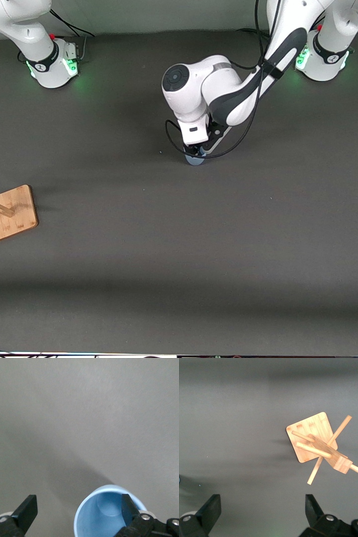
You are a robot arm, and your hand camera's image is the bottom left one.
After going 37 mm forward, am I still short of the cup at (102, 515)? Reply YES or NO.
YES.
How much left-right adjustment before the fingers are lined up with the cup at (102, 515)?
Roughly 3.3 cm right.
